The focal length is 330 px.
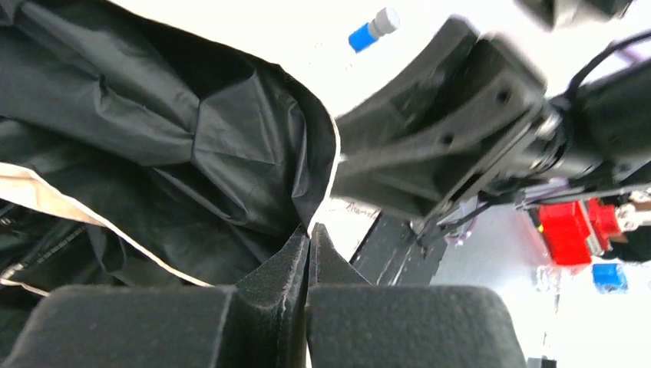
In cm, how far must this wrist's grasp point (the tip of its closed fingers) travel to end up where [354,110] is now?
9.2

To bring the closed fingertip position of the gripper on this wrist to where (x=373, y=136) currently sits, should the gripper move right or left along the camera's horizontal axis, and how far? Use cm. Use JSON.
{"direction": "right", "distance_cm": 3.4}

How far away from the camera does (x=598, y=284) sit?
25.49 inches

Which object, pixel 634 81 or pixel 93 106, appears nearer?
pixel 93 106

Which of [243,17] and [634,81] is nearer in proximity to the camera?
[634,81]

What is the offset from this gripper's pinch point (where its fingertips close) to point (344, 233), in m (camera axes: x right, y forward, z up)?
(0.024, 0.207, -0.030)

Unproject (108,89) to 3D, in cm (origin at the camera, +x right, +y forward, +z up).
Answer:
(-8.4, 12.6, 3.8)

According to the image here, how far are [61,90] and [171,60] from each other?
4.0 centimetres

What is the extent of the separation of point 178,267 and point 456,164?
157 millimetres

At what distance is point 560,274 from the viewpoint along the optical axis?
0.833 m

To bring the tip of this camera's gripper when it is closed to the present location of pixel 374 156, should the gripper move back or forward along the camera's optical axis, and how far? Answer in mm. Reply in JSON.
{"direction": "forward", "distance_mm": 35}

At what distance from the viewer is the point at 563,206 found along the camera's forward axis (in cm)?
80.5

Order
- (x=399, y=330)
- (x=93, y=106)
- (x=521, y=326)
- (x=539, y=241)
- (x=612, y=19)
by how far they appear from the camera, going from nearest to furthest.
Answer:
(x=399, y=330) < (x=93, y=106) < (x=612, y=19) < (x=521, y=326) < (x=539, y=241)

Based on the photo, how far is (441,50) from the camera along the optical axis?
189 mm

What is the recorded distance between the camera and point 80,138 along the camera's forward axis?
12.7 cm

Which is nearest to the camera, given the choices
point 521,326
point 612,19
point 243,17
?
point 612,19

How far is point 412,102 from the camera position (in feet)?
0.658

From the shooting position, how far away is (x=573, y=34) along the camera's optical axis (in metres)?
0.159

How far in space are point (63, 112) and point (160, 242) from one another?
0.064 metres

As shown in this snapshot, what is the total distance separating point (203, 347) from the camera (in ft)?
0.100

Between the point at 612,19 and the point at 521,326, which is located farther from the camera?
the point at 521,326

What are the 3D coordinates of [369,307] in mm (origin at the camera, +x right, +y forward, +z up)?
(4, 33, -12)

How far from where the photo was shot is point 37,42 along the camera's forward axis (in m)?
0.121

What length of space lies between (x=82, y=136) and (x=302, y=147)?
8.5 cm

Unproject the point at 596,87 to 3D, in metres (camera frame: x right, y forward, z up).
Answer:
(0.164, 0.202, 0.062)

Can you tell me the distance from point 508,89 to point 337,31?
12.46 inches

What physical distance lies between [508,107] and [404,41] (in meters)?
0.439
